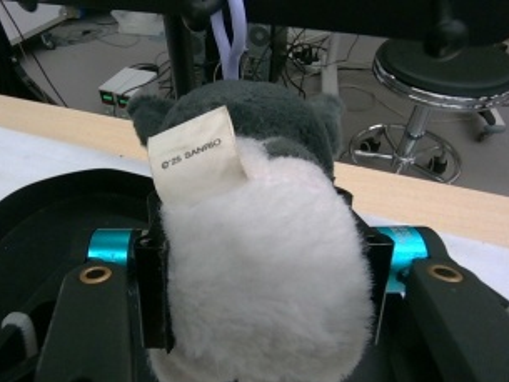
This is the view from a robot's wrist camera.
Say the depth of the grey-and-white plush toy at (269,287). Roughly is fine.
It's 7 cm away.

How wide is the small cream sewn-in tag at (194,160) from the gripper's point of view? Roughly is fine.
The small cream sewn-in tag at (194,160): about 2 cm.

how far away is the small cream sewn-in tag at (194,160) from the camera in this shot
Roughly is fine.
Looks like 8 cm.

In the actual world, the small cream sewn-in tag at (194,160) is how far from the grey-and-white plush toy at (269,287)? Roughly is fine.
They're about 3 cm apart.

